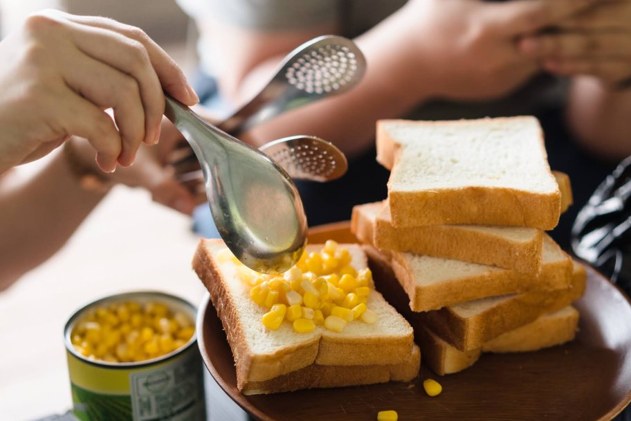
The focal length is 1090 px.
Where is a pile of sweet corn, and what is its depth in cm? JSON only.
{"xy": [311, 291], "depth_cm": 60.0}
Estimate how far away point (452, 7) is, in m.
0.818
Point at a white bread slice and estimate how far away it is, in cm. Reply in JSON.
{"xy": [290, 343], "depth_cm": 58.4}
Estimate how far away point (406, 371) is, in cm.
61.4
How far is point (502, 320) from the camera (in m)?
0.634
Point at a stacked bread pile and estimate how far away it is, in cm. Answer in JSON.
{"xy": [470, 238], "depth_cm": 62.7}
